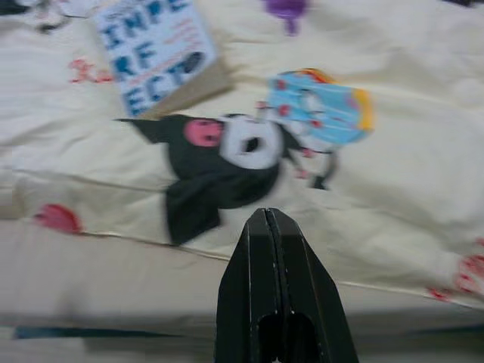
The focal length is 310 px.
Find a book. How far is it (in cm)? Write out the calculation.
Pixel: (167, 66)
Opposite edges: (112, 66), (207, 31)
Size in pixels = sqrt((207 - 112)^2 + (66 - 31)^2) = 101 px
Physical size ≈ 13.8 cm
Distance from the camera = focal length * physical size / size in pixels = 310 * 13.8 / 101 = 42.4 cm
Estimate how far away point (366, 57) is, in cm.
37.0
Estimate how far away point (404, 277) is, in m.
0.323
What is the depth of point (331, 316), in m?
0.068
